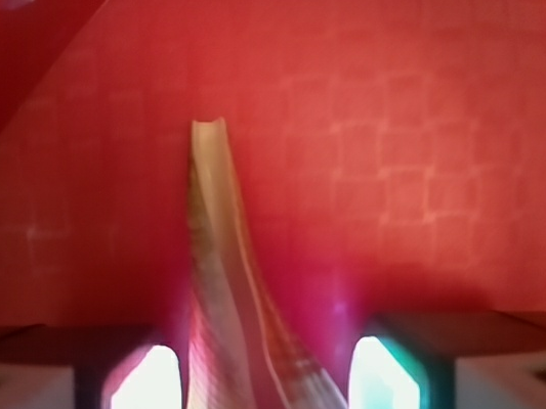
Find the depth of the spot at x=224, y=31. The camera is 0.077 metres from the spot at x=224, y=31.
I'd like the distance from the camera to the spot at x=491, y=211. The spot at x=491, y=211 sits about 0.081 metres away.
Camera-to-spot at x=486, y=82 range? 0.080 metres.
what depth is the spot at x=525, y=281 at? 0.082 metres, roughly.
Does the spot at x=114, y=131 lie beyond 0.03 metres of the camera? yes
